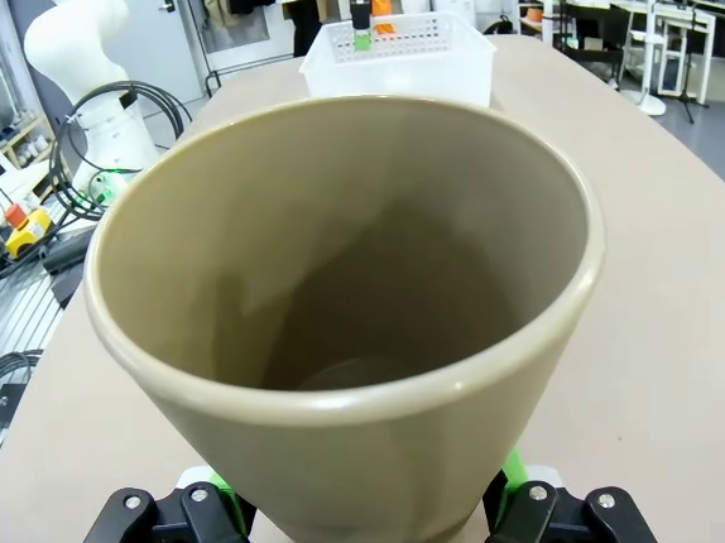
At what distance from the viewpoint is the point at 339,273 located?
13.9 cm

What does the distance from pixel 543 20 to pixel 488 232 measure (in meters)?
2.831

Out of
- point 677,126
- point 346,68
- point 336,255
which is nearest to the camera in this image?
point 336,255

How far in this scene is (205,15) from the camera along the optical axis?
3268 mm

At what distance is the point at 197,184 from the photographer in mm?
104

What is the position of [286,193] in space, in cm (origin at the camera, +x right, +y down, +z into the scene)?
(-2.0, -2.1, 12.1)

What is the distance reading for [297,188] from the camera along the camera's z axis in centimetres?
12.1

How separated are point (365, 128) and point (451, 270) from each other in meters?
0.045

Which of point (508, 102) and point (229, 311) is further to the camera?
point (508, 102)

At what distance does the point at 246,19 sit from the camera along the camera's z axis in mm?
3417

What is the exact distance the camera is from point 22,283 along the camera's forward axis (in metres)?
0.646

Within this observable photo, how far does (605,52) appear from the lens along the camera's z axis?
214.2 cm

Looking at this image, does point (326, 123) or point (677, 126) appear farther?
point (677, 126)

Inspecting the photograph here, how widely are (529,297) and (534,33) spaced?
3.201m

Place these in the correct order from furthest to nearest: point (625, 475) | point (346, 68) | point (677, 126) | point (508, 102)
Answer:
point (677, 126)
point (508, 102)
point (346, 68)
point (625, 475)

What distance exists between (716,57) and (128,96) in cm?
521.3

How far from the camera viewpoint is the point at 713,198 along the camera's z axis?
313mm

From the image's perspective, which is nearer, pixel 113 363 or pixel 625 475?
pixel 625 475

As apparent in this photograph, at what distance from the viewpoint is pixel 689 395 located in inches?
7.51

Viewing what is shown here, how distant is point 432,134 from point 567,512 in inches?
3.79

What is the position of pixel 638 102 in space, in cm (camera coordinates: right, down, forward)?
(165.1, -103.7, 229.0)

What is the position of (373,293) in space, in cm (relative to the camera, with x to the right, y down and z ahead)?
(0.3, 0.7, 14.3)

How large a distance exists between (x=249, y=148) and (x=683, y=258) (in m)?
0.297
